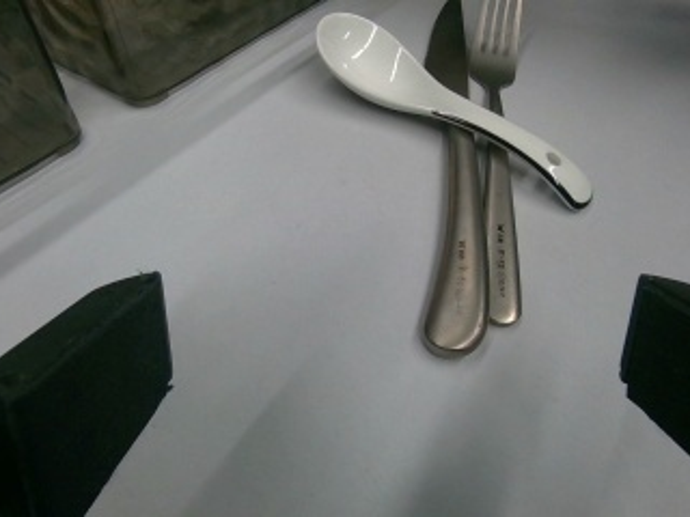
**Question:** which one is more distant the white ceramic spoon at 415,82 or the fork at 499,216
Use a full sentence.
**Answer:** Checking the white ceramic spoon at 415,82 against the fork at 499,216, the farther from the camera turns out to be the white ceramic spoon.

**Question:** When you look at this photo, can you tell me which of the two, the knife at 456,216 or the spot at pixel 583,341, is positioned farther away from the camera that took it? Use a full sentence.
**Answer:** Of the knife at 456,216 and the spot at pixel 583,341, the one sitting further away is the knife at 456,216.

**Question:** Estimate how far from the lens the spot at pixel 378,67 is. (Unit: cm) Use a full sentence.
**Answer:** The spot at pixel 378,67 has a depth from the camera of 20.1cm.

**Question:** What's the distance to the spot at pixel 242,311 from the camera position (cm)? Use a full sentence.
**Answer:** The z-distance from the camera to the spot at pixel 242,311 is 14.2cm.

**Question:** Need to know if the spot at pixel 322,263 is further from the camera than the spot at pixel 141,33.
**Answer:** no

